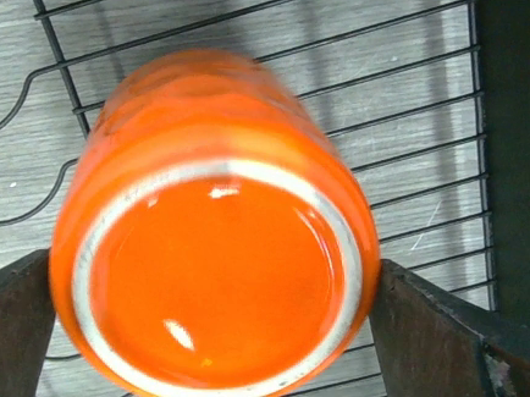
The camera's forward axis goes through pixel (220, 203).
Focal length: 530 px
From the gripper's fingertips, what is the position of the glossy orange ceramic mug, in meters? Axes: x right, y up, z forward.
(0.002, 0.004, -0.031)
